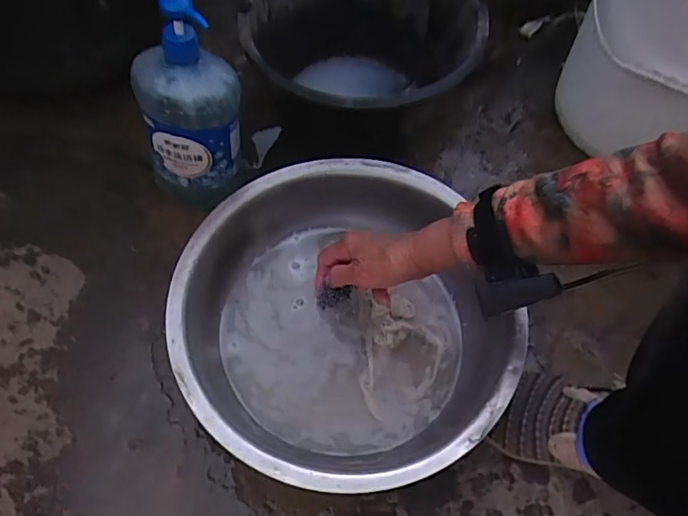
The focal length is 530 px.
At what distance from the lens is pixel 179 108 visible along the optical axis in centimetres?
57.6

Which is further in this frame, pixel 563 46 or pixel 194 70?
pixel 563 46

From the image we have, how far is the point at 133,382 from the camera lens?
1.932ft

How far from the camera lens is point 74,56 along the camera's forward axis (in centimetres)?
72.8

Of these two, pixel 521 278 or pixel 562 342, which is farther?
pixel 562 342

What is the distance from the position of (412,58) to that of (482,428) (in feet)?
1.799

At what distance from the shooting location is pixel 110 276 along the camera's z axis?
64.6 centimetres

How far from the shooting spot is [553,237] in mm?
417

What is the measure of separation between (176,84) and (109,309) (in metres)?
0.271

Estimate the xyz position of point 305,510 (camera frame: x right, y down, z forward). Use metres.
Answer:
(-0.039, 0.255, 0.539)

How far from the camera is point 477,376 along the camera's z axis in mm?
588

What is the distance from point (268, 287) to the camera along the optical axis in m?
0.637

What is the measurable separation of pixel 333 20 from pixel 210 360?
0.527 metres

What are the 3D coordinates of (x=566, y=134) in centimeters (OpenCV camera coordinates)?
(33.8, -18.7, 80.9)

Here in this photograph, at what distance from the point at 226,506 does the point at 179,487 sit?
0.171 feet

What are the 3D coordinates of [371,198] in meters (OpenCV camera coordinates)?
(0.032, -0.071, 0.634)

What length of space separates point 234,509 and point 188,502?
47 millimetres

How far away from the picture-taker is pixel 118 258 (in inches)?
26.19

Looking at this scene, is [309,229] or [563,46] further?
[563,46]

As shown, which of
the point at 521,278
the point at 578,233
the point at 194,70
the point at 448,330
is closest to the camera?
the point at 578,233

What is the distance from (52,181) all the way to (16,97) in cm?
17.5

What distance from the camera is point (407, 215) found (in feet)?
2.077

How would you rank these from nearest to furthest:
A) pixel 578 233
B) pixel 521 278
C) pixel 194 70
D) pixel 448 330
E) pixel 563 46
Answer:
pixel 578 233, pixel 521 278, pixel 194 70, pixel 448 330, pixel 563 46
